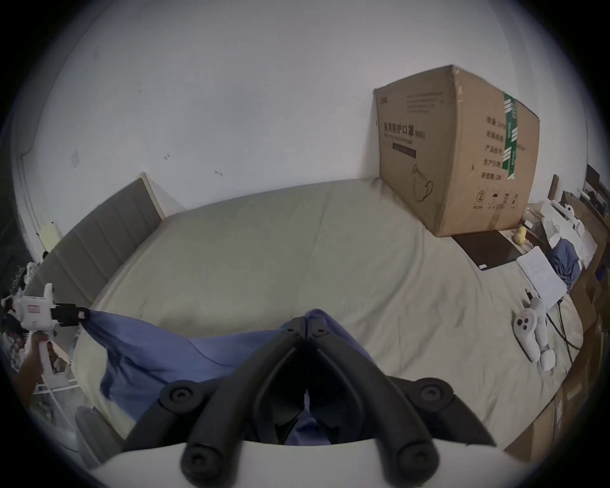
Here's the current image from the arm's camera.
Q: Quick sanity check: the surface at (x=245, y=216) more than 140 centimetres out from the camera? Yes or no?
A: No.
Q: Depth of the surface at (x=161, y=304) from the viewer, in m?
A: That's 0.408 metres.
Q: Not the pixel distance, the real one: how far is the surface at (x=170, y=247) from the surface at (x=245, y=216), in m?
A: Approximately 0.385 metres.
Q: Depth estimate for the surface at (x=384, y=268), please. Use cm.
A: That's 40.6 centimetres.
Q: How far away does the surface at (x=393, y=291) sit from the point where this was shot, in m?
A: 0.350 metres or so.
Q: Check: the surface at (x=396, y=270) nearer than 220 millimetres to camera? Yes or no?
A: No.
